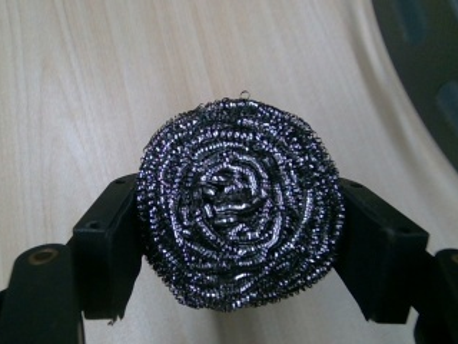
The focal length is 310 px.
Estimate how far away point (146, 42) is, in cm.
15.9
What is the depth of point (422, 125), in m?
0.142
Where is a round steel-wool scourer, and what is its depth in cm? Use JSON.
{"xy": [242, 208], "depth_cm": 6.5}
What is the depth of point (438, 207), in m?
0.136
